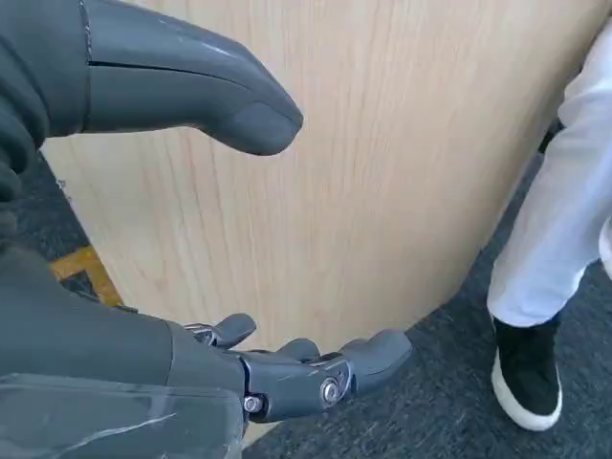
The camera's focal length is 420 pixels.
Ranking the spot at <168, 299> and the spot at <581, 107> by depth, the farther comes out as the spot at <581, 107>.
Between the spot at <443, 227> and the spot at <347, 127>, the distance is 33.0 cm.
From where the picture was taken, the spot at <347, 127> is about 31.9 cm away.
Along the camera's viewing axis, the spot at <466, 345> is 89.1 cm out.
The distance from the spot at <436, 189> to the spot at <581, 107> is 17.2 cm.
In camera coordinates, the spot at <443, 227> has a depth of 59.6 cm.
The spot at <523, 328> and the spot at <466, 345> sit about 15.7 cm from each other.
